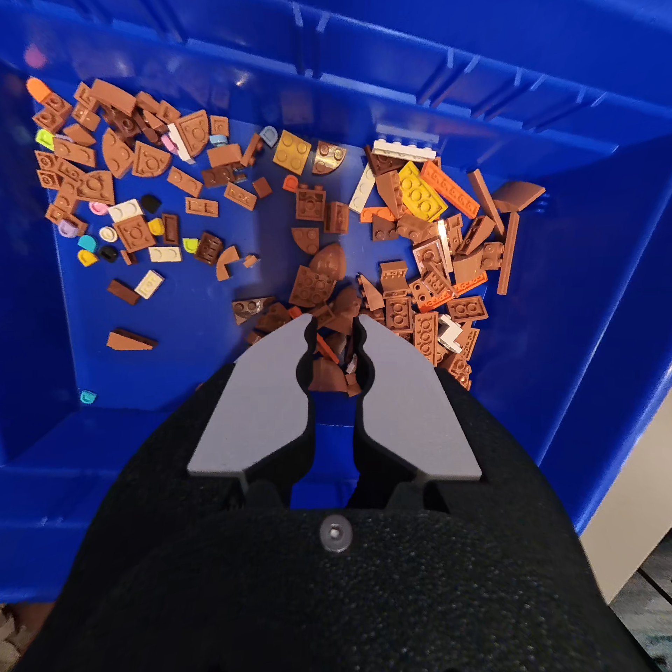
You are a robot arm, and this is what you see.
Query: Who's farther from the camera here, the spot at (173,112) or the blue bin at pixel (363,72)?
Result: The spot at (173,112), by depth.
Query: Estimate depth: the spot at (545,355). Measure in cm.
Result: I'd say 15 cm.
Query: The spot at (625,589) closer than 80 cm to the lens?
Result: No
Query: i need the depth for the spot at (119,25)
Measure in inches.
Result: The camera is 4 in from the spot at (119,25).
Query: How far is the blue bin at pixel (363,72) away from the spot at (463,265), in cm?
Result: ~11 cm
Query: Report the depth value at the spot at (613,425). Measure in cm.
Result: Estimated at 12 cm.
